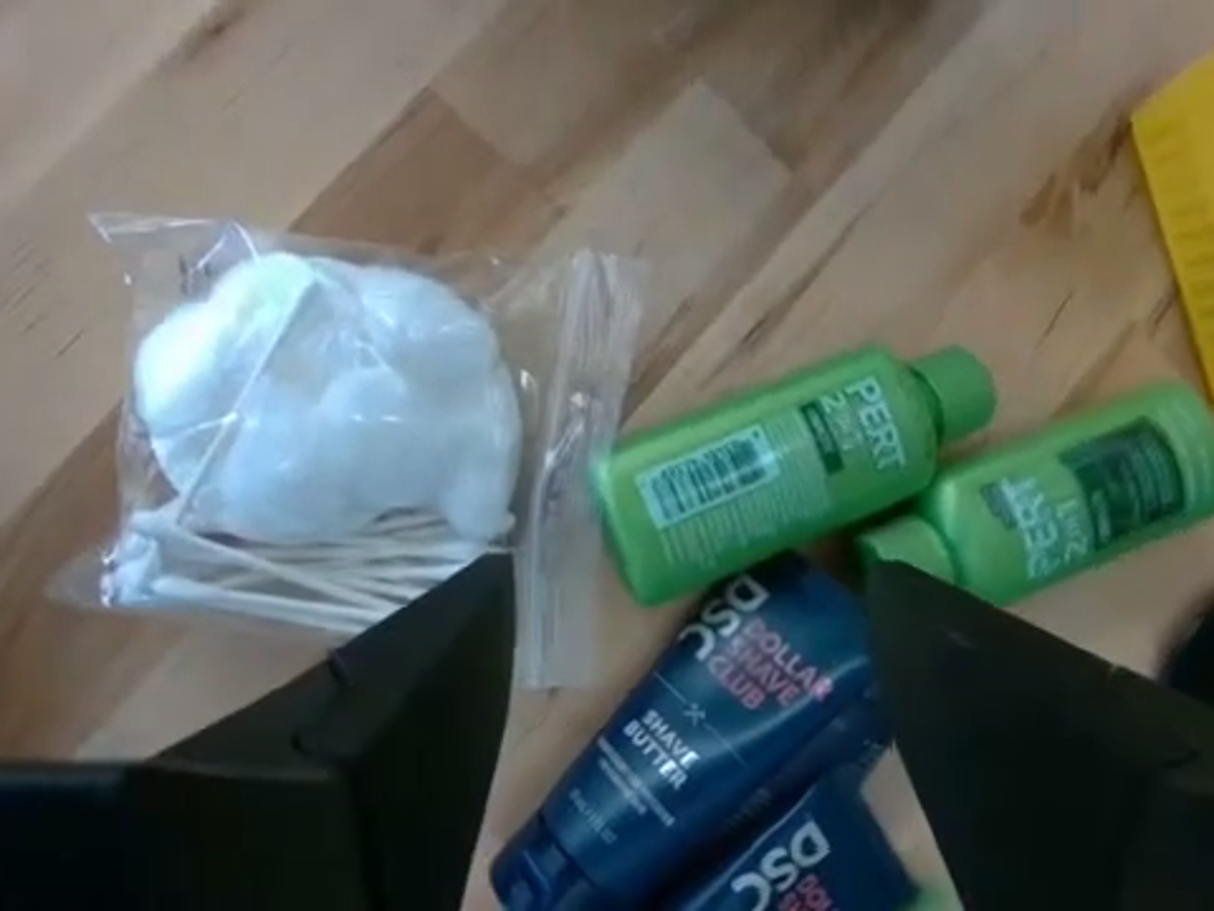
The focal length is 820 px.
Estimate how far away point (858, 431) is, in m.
0.184
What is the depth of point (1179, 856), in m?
0.053
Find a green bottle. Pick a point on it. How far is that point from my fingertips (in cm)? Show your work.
Where the fingertips would meet: pixel (690, 606), depth: about 11.0 cm
Green bottle: pixel (742, 479), depth: about 18.0 cm
Forward = object depth - fingertip depth = 18.0 - 11.0 = 7.0 cm
Right of the fingertips: about 1.8 cm
Down from the fingertips: about -1.5 cm
Distance = sqrt(forward^2 + right^2 + down^2) = sqrt(7.0^2 + 1.8^2 + (-1.5)^2) = 7.4 cm
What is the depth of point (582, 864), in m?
0.175
